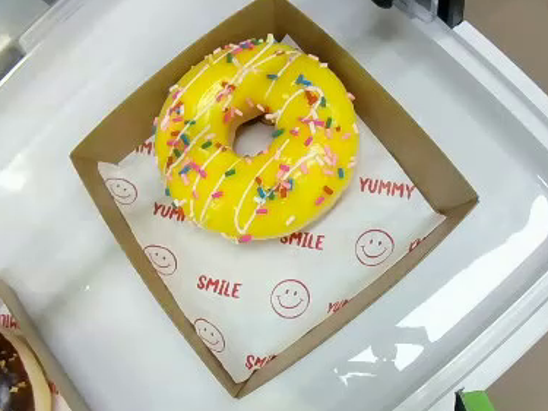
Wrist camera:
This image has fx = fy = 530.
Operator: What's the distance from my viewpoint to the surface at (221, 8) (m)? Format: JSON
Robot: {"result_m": 0.283}
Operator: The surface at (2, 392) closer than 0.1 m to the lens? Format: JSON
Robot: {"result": false}
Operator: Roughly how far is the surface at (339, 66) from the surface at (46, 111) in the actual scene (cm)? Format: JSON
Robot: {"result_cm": 17.5}
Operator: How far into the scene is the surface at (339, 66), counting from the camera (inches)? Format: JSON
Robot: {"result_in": 9.4}
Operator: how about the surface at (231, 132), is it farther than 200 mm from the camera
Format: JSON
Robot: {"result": true}
